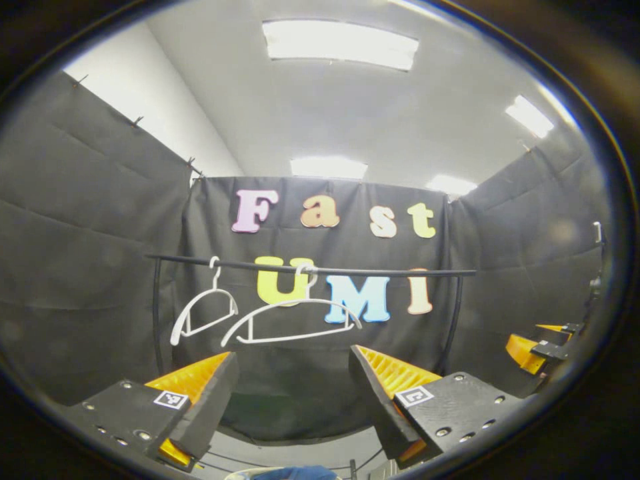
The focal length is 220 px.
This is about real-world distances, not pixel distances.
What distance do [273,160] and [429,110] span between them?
2468 millimetres

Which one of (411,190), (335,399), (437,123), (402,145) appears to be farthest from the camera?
(402,145)

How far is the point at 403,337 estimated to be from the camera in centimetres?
104.3

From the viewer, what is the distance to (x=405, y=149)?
262.7cm

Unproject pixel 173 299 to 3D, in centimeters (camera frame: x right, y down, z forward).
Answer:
(-83.1, 39.0, 96.3)

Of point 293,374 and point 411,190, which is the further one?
point 411,190

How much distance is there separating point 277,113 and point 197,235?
196.1cm

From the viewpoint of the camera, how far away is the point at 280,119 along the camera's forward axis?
221.7 centimetres

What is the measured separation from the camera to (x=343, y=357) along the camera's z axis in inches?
38.68

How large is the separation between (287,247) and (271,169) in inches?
104.52

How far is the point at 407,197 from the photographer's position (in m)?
1.242

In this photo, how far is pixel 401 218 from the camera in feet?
3.983

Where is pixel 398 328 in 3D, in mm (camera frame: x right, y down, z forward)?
(461, 559, 1057)

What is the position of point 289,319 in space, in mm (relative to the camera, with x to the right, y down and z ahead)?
(-157, 489, 1065)

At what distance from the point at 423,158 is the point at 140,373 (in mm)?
3955

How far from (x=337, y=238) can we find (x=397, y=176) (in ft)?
8.946

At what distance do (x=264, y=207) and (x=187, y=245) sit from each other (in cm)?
56.4

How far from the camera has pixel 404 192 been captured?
4.145ft

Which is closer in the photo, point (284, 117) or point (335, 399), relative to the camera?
point (335, 399)

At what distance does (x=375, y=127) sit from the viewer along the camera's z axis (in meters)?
2.271

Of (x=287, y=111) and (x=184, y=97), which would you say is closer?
(x=184, y=97)

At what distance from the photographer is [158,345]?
450mm

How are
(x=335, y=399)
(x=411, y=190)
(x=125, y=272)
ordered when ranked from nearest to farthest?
1. (x=125, y=272)
2. (x=335, y=399)
3. (x=411, y=190)
